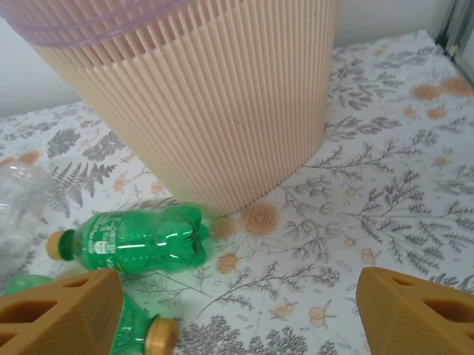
In the image, the sideways direction toward the green bottle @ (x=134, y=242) for the gripper is left.
Compared with the jaws, the cap @ (x=161, y=336) is further to the left in the image.
In image terms, the vertical direction the cap @ (x=161, y=336) must move to reach the green bottle is up.
